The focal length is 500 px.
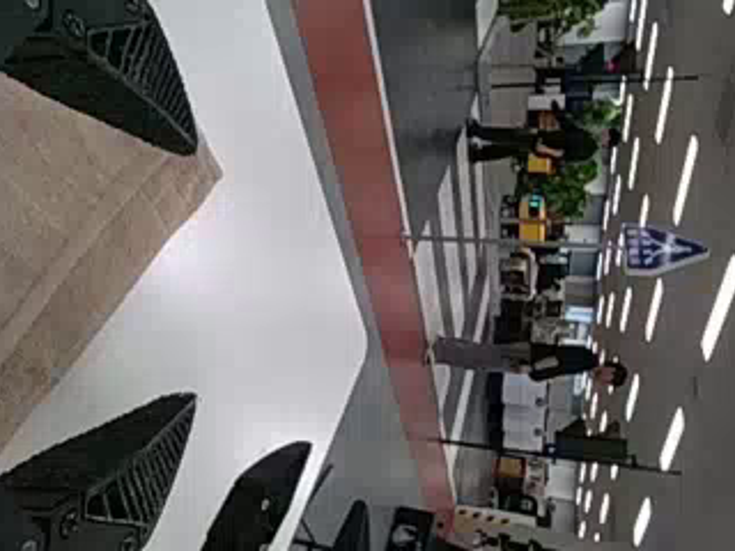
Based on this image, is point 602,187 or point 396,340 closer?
point 396,340

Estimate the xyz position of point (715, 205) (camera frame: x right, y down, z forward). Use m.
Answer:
(3.701, -0.746, 5.077)

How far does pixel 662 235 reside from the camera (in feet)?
10.382

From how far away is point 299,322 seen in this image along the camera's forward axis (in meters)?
0.682

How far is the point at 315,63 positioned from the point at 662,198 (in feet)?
22.674

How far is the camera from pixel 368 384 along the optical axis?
146.70 inches

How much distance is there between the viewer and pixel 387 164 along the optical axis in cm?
335.0

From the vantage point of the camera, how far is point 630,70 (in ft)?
18.841

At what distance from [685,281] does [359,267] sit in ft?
16.032

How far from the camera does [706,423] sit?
4.941 m

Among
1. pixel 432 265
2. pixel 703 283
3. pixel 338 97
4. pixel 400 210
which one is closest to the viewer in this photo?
pixel 338 97

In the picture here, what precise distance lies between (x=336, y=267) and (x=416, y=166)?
3.321 m

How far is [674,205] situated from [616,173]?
4785mm

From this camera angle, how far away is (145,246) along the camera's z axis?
41.7 cm

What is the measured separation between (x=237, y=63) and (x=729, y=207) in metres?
5.557

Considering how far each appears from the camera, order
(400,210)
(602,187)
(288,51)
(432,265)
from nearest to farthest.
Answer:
(288,51) → (400,210) → (432,265) → (602,187)

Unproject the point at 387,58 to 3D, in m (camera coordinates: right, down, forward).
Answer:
(0.129, -1.404, 3.197)

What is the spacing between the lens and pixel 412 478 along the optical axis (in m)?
4.998

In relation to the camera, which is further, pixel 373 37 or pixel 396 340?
pixel 396 340

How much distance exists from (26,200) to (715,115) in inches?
257.91

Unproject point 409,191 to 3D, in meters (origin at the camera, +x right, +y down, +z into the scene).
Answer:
(0.335, -0.655, 3.873)

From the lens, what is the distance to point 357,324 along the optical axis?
0.864 metres

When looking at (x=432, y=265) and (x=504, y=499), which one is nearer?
(x=432, y=265)
